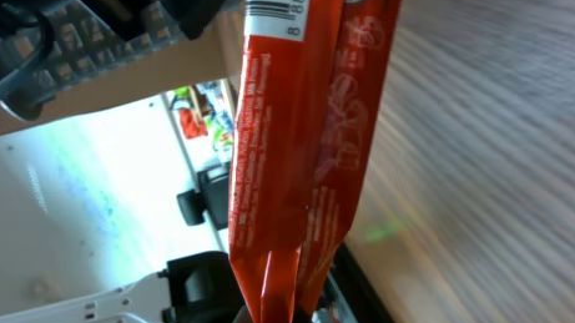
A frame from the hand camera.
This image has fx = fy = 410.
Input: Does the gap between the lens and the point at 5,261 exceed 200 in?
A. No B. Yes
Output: A
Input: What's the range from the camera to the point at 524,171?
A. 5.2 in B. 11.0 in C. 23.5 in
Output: A
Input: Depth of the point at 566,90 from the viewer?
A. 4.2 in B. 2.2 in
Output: A
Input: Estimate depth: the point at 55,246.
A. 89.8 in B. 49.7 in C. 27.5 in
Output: A
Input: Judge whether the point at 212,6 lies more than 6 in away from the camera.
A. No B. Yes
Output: B
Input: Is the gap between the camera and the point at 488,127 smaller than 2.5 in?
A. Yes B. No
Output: B
